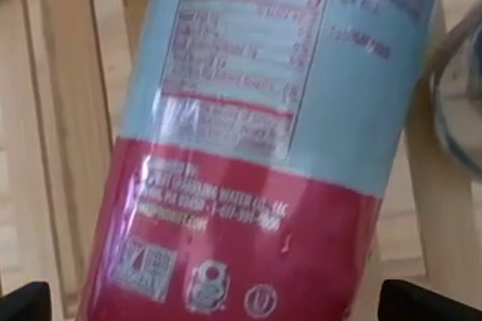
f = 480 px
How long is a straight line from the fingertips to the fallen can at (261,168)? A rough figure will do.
0.04 metres

